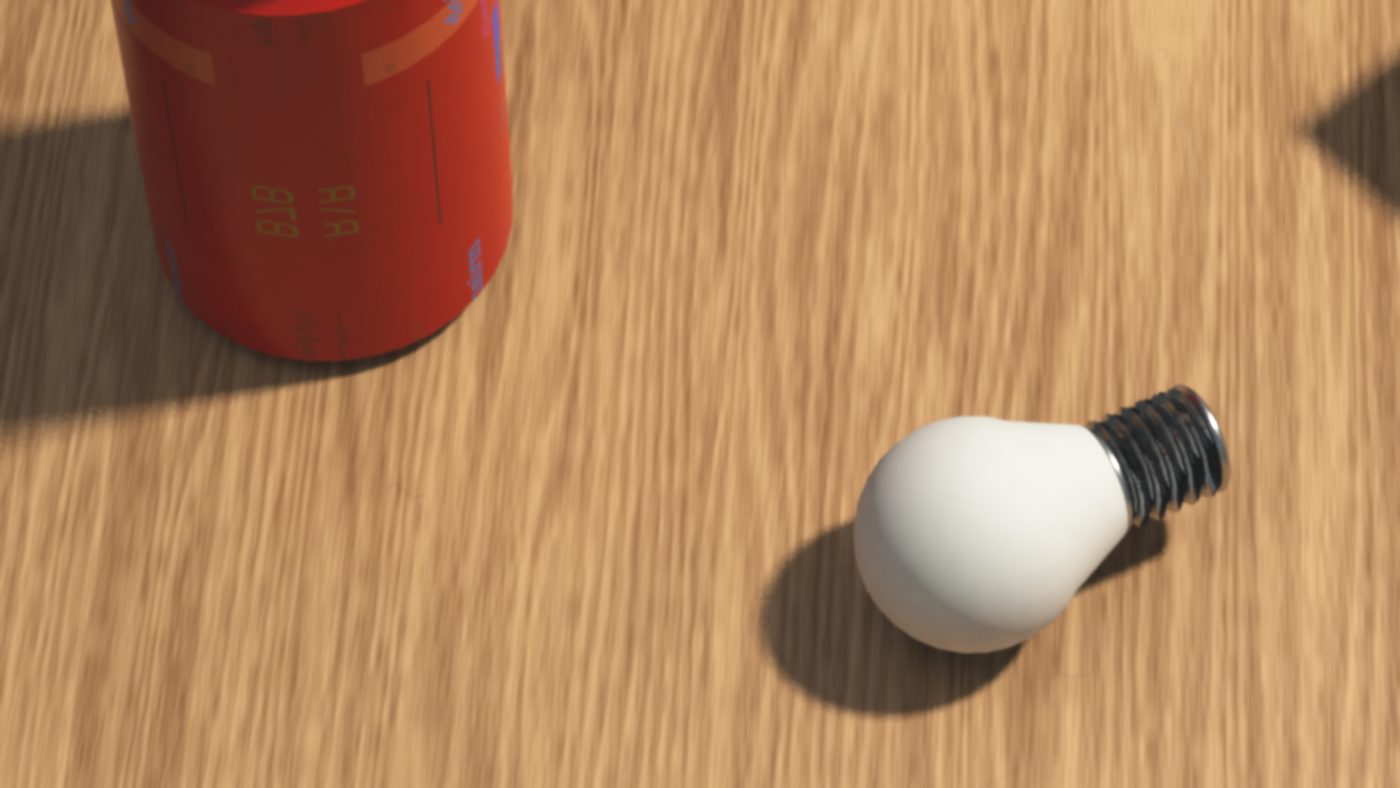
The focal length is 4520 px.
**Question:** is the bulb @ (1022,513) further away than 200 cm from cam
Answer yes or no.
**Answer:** No

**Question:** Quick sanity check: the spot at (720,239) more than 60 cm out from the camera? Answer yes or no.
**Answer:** Yes

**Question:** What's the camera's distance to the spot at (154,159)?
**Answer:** 98.1 cm

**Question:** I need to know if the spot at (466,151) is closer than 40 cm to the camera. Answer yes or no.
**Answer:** No

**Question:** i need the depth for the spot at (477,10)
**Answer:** 94.9 cm

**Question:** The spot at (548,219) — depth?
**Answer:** 104.4 cm

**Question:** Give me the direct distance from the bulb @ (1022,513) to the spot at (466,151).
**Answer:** 14.5 cm

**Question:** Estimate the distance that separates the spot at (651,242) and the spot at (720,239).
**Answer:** 1.6 cm

